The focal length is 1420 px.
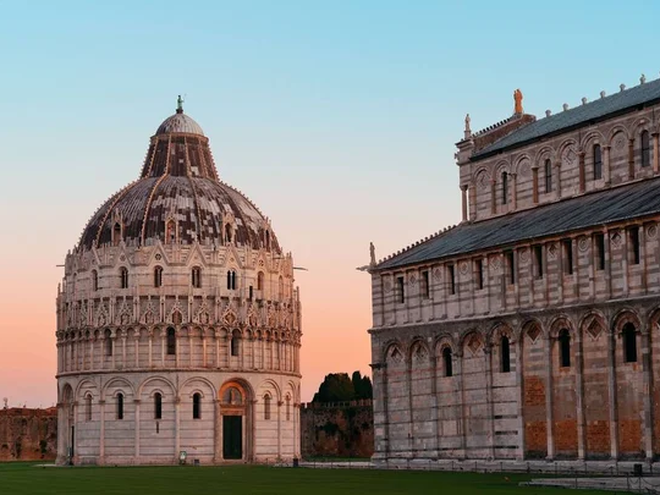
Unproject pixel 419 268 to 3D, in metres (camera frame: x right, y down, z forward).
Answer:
(4.93, 1.14, 78.14)

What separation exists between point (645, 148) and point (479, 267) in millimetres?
10348

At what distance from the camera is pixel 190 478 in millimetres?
68977

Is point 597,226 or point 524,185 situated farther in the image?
point 524,185

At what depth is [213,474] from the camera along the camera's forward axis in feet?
247

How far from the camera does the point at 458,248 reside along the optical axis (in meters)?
76.0

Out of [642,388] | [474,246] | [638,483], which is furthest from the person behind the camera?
[474,246]

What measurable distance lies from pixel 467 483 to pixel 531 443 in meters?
14.7

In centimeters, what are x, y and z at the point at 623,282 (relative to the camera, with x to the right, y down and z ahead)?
(1320, 159, 6392)

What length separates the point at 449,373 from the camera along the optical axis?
75.5 m

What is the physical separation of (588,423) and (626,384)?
3083 mm

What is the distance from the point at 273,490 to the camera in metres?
52.3

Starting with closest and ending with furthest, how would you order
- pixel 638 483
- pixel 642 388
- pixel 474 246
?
pixel 638 483 → pixel 642 388 → pixel 474 246

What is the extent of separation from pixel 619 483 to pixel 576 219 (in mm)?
19555

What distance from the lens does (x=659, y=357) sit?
62144 mm

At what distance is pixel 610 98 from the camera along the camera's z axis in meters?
77.6

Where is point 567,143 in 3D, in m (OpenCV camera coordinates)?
(12.79, -5.59, 76.54)

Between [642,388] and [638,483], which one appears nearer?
[638,483]

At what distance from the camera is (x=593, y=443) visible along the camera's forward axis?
65.5 meters

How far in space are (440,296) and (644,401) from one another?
16412mm

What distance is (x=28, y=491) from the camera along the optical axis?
5602 centimetres

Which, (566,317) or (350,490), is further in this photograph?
(566,317)

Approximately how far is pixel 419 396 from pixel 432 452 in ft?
10.6
